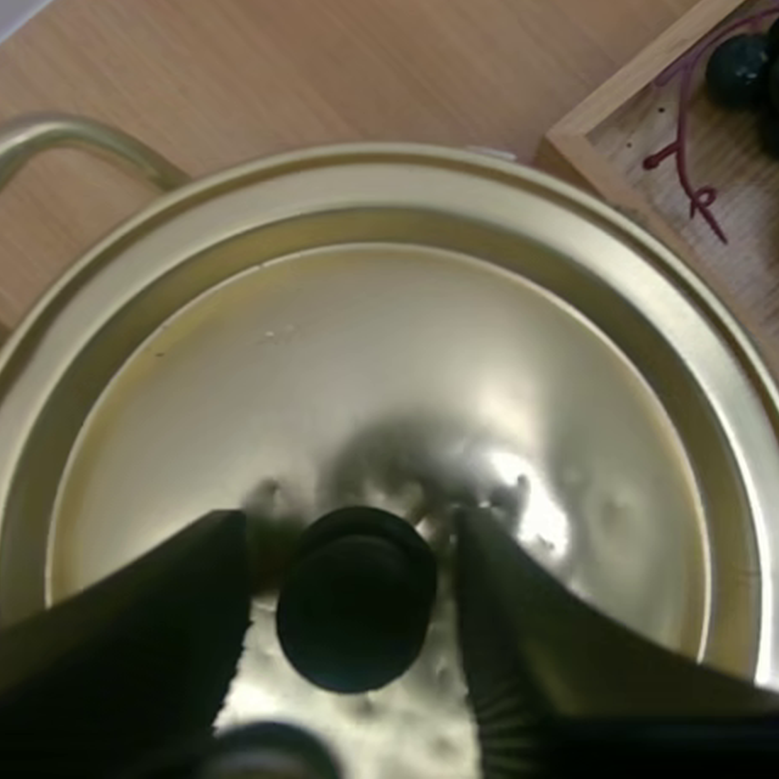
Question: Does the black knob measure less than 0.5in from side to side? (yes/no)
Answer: No

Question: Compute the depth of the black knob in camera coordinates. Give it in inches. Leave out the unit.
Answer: 4.1

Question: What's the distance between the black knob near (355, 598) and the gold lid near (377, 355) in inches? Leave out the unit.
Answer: 2.0

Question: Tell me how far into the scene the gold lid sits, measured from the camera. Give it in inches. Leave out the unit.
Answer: 5.3

